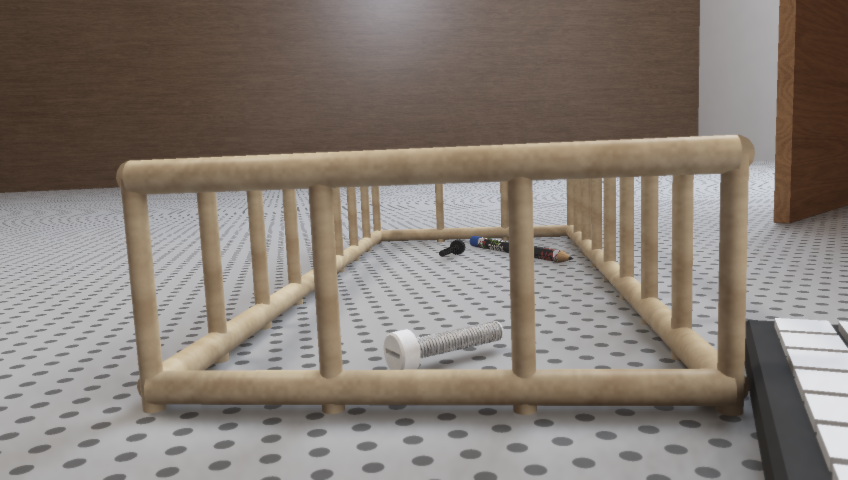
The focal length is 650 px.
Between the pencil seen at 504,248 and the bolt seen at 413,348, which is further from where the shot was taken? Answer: pencil
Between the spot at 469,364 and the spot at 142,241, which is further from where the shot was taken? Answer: spot at 469,364
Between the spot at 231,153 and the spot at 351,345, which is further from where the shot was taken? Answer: spot at 231,153
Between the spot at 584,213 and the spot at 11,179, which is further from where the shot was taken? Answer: spot at 11,179
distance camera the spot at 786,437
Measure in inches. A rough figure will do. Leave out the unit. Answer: 5
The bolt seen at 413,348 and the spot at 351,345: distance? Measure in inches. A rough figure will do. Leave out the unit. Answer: 2
